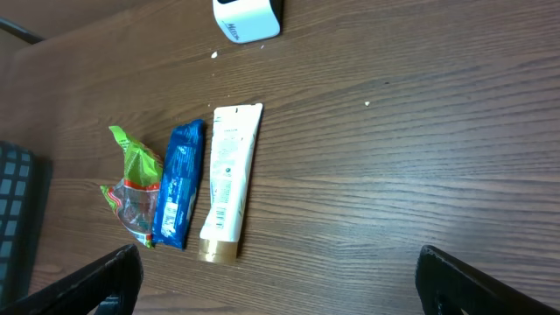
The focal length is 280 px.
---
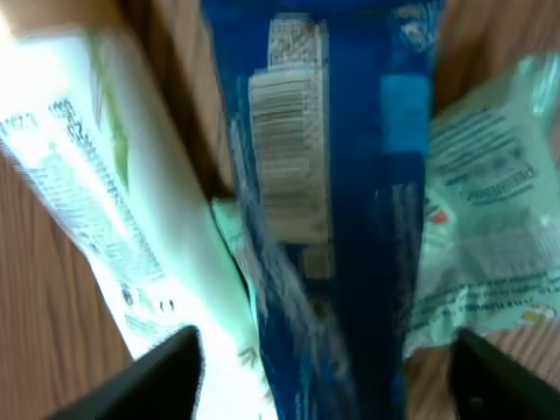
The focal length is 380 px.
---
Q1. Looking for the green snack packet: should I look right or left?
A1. right

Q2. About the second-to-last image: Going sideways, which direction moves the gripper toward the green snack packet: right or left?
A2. left

